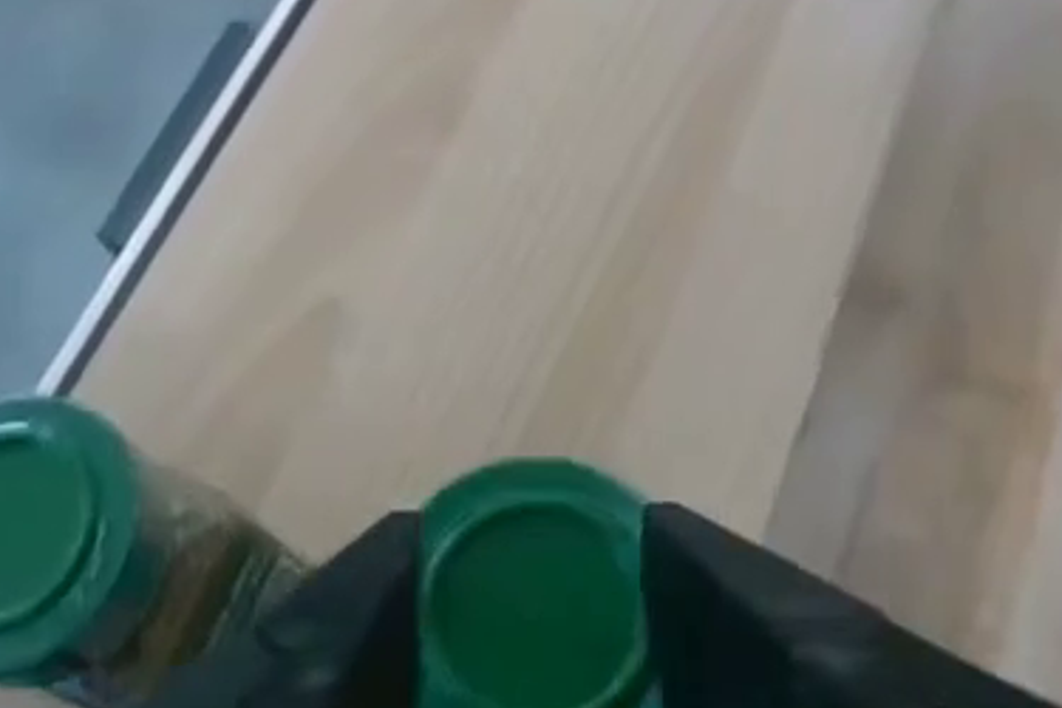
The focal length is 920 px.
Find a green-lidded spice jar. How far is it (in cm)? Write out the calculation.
Location: (69, 564)
Endpoints: (1, 681), (144, 456)
Apparent size = √((144 - 1)² + (681 - 456)²) = 267 px
True size ≈ 3.8 cm
Distance = focal length × true size / apparent size = 920 × 3.8 / 267 = 13.1 cm
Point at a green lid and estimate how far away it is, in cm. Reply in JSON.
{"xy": [12, 564], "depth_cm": 13.9}
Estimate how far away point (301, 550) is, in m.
0.248
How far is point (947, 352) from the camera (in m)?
0.290
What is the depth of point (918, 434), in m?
0.281
